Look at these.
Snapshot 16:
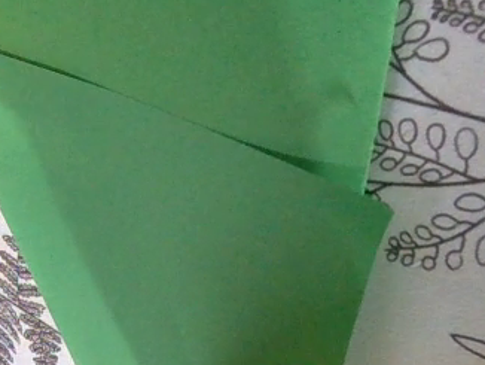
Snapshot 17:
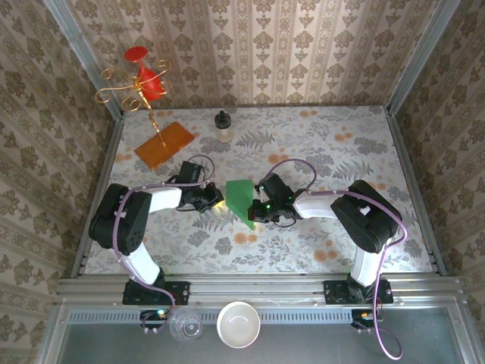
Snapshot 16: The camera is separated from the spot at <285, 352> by 8.0 cm.
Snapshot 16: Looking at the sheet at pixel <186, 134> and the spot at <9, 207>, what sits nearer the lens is the sheet at pixel <186, 134>.
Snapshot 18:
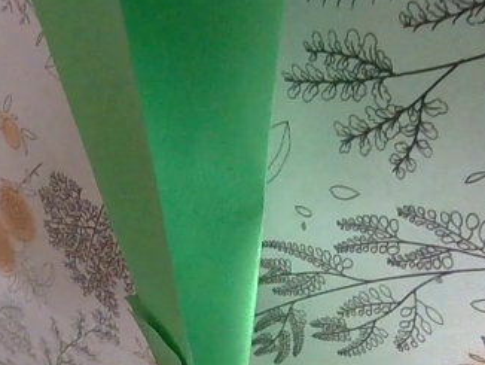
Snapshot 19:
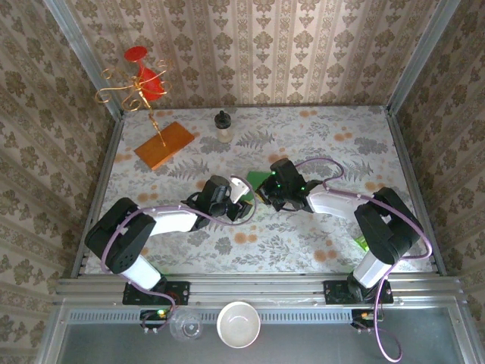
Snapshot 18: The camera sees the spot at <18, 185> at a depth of 23.7 cm.
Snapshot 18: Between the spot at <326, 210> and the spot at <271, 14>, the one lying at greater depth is the spot at <326, 210>.
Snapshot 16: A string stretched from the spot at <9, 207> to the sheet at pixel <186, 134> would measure 4.8 cm.
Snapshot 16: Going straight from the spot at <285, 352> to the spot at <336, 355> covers 0.8 cm.
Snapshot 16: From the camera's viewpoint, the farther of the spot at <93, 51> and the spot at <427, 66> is the spot at <93, 51>.
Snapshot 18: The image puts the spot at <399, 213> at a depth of 12.5 cm.
